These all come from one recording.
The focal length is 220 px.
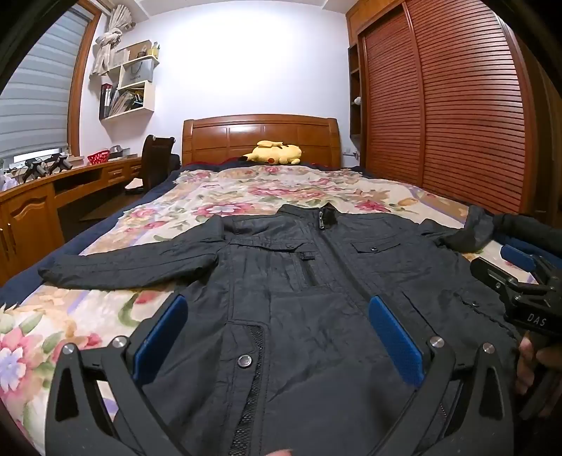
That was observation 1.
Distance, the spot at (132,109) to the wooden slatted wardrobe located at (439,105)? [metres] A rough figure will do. ~2.27 meters
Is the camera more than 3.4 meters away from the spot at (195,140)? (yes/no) no
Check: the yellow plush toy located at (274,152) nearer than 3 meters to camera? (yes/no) yes
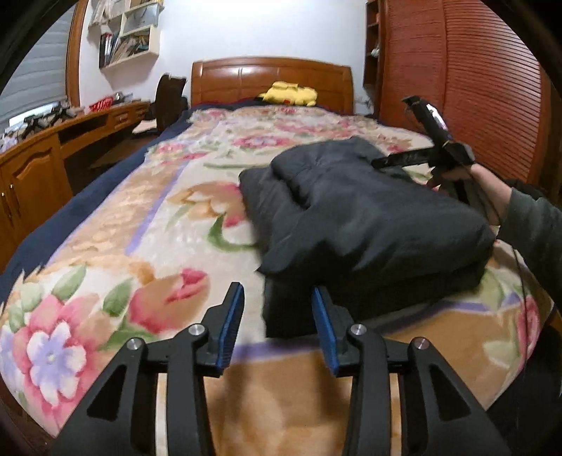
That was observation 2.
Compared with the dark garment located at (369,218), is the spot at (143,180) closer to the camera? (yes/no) no
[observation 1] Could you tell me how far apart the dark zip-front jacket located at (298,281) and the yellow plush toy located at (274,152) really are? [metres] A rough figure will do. The distance is about 1.48 meters.
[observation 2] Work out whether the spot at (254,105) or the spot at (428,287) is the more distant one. The spot at (254,105) is more distant.
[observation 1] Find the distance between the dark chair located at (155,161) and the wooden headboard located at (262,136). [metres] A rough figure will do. Approximately 0.96 meters.
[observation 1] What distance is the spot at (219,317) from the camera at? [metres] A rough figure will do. Roughly 0.23 meters.
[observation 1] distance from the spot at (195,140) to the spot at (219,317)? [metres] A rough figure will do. About 1.85 meters, straight-line.
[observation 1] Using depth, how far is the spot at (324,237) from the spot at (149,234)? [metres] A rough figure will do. That's roughly 0.45 meters.
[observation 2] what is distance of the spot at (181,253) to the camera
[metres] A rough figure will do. Looks like 0.23 meters.
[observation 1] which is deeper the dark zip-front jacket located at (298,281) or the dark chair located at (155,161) It's the dark chair.
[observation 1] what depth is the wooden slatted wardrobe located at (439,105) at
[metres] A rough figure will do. 0.73 meters or so.
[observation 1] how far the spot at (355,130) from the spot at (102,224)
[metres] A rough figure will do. About 2.11 meters.
